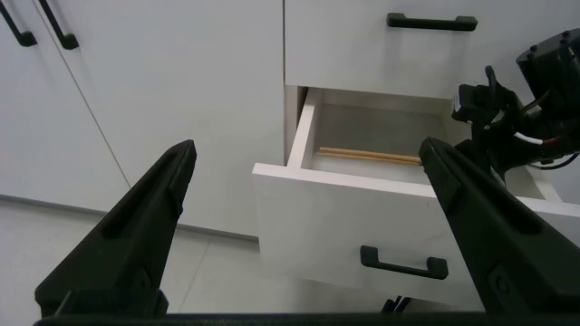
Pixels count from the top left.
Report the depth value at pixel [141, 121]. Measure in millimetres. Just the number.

546

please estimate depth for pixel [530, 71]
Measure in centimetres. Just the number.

29.8

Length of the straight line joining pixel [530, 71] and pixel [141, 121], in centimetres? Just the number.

57.2

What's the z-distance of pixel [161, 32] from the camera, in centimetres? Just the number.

42.9

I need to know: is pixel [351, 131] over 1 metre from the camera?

No.

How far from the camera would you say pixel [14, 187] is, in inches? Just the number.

30.3

